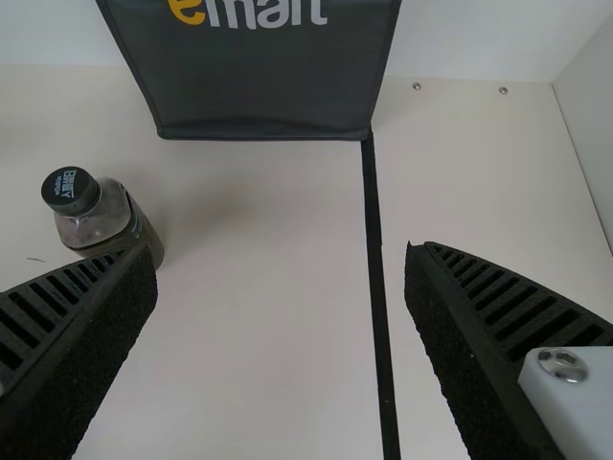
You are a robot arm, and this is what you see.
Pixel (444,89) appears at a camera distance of 593 millimeters.
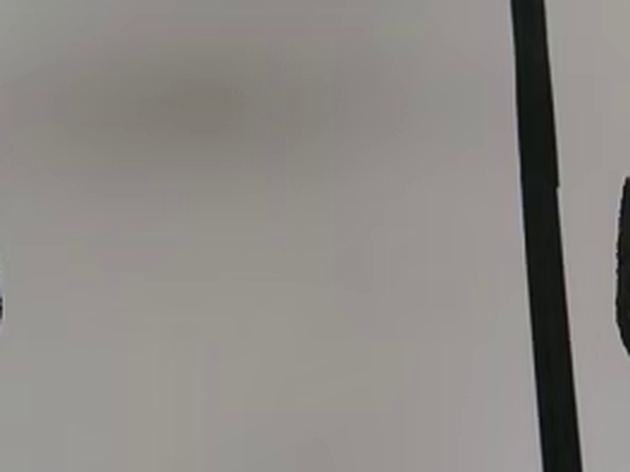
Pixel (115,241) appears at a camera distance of 458 millimeters.
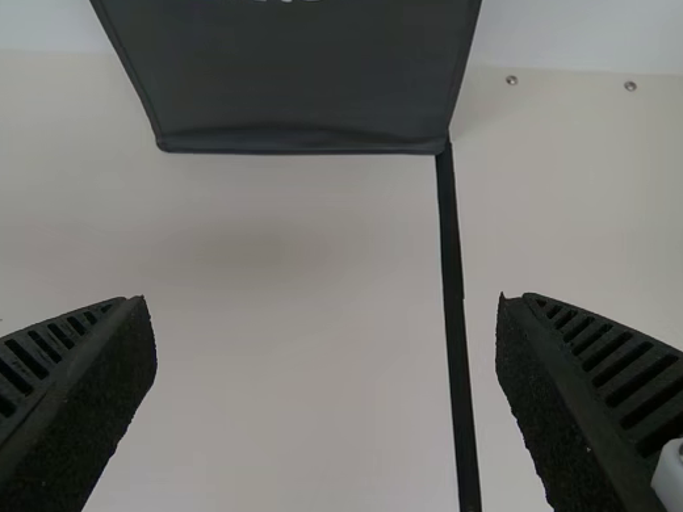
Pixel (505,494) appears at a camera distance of 390 millimeters.
